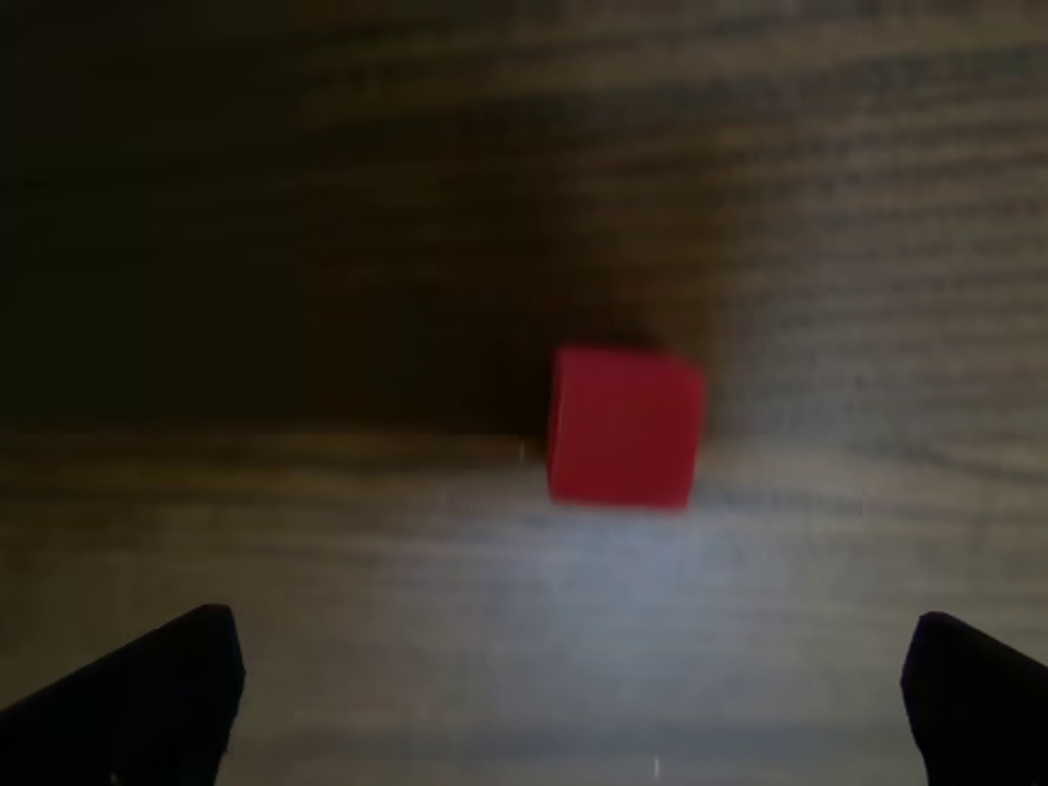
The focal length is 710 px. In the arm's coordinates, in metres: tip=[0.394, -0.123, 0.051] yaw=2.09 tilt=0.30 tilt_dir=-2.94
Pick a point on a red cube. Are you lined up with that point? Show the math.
Red cube: at (625, 426)
Going straight down, the gripper lands at: (545, 502)
Gap right in the picture: about 0.013 m
Gap up in the picture: about 0.023 m
Picture right, in the arm's axes = (cos(yaw), sin(yaw)) = (cos(2.09), sin(2.09)) = (-0.496, 0.868)
Picture up, in the arm's axes = (-sin(yaw), cos(yaw)) = (-0.868, -0.496)
Move = gap right * picture right + gap up * picture up = 0.013 * (-0.496, 0.868) + 0.023 * (-0.868, -0.496) = (-0.026, 0.000) m
New position = tip + move = (0.394, -0.123) + (-0.026, 0.000) = (0.368, -0.123) m
Distance to move = sqrt((-0.026)^2 + 0.000^2) = 0.026 m
Lined up (within 0.02 m)? 0.026 >= 0.02, so no
